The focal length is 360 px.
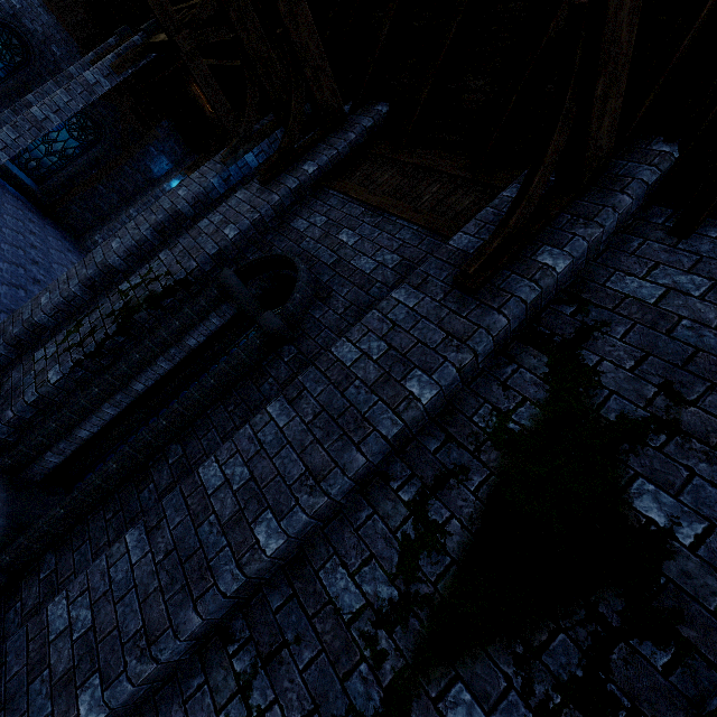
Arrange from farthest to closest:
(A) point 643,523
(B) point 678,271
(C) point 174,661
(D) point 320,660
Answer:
1. (B) point 678,271
2. (C) point 174,661
3. (D) point 320,660
4. (A) point 643,523

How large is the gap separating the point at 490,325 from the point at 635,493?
1366mm

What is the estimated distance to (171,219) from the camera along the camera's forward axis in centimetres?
630

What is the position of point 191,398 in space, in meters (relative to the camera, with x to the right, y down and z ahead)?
(-1.66, 0.39, 3.55)

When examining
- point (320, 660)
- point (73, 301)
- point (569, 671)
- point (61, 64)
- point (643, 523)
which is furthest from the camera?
point (61, 64)

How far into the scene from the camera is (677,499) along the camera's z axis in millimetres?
2025

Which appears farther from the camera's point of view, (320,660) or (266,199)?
(266,199)

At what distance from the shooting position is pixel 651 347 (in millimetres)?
2502

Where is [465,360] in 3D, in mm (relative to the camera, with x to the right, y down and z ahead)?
(798, 13, 2674)

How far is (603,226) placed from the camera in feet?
9.43

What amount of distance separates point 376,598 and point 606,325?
8.31ft

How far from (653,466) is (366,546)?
186 cm

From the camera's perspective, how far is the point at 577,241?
2.85 meters

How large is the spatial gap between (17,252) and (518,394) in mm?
14116

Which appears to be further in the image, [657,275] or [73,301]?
[73,301]

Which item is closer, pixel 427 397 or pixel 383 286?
pixel 427 397

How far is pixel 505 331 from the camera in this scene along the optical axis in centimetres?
279

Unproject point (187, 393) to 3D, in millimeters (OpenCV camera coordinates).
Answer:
(-1693, 350, 3553)

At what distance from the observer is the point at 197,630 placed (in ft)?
7.83

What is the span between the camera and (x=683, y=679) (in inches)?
65.9

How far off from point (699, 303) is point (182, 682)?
446 centimetres

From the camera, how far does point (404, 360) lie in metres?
2.83

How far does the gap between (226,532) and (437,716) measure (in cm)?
166
